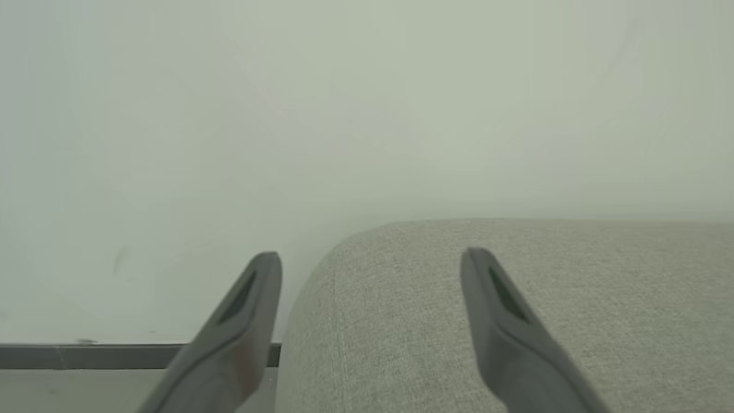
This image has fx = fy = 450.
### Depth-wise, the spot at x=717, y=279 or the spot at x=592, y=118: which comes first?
Closer: the spot at x=717, y=279

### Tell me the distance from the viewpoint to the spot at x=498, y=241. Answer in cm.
It's roughly 32.2 cm from the lens.

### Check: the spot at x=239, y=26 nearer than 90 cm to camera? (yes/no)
yes

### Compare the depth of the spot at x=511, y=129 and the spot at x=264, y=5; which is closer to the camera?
That would be the spot at x=264, y=5.

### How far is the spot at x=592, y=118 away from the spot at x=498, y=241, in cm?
Straight line: 21.0 cm.

